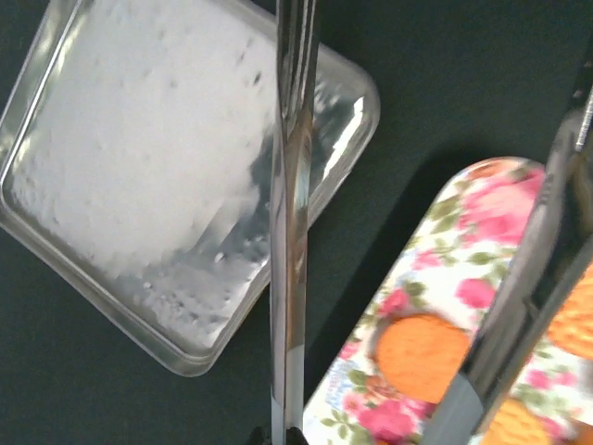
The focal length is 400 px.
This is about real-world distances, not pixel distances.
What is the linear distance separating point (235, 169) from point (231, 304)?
7.1 centimetres

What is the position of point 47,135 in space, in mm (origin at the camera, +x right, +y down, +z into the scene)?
(-148, -51, 231)

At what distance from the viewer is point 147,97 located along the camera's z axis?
0.685ft

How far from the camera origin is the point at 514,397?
0.179 metres

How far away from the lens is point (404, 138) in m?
0.180

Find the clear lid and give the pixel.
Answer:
(122,158)

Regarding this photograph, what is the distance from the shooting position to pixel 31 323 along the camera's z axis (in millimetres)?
262

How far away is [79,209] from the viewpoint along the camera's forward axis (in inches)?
9.14

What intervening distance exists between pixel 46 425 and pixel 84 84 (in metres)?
0.233

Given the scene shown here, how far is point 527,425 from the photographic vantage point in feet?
0.571

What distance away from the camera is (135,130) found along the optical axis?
21.4cm

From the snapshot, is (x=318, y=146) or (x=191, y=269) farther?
(x=191, y=269)

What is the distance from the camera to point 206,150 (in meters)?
0.204

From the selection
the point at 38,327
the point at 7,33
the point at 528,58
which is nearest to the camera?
the point at 528,58

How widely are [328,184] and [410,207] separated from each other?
0.038 metres

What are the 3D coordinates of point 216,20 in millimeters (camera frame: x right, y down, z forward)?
(-39, -97, 192)

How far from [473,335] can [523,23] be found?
5.09 inches
